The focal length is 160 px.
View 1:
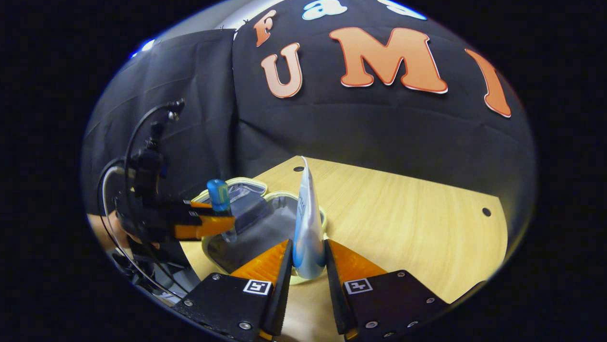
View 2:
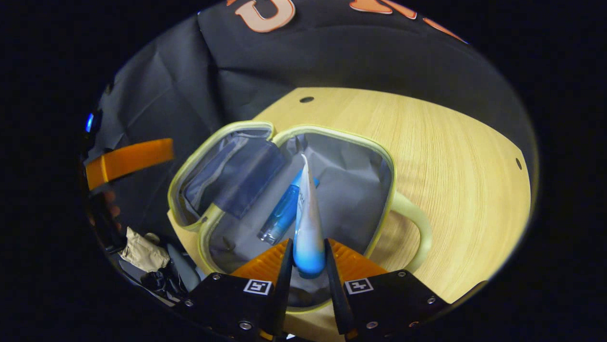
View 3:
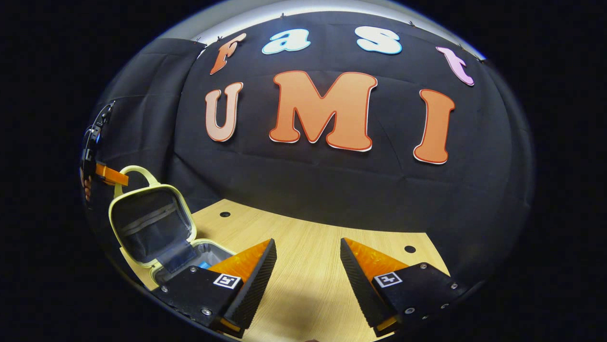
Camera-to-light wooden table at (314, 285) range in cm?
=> 30.3 centimetres
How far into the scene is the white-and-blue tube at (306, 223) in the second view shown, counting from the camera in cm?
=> 11.2 centimetres
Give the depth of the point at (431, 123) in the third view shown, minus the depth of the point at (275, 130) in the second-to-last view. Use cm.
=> 5.3 centimetres
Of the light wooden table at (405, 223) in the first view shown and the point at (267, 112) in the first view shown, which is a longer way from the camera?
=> the point at (267, 112) in the first view shown
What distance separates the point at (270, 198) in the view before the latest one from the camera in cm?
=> 26.6 centimetres
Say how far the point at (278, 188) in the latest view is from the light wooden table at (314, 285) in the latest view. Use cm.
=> 42.8 centimetres
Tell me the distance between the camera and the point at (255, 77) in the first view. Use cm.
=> 68.1 centimetres
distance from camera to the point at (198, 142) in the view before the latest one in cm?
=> 67.5 centimetres
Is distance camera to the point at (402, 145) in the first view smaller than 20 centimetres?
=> no
